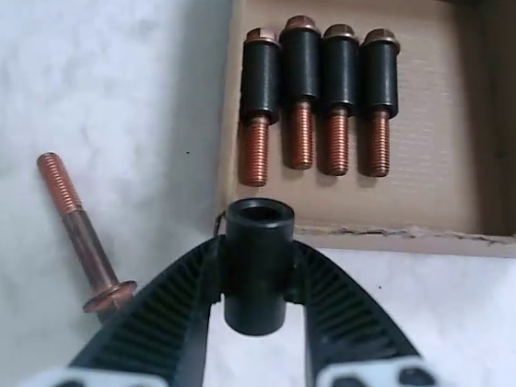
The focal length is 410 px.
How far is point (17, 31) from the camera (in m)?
0.202
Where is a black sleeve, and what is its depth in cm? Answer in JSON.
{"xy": [258, 264], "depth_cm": 12.0}
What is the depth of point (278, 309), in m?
0.128
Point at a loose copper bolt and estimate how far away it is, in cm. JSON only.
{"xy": [79, 245], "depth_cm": 17.0}
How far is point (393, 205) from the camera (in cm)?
20.8
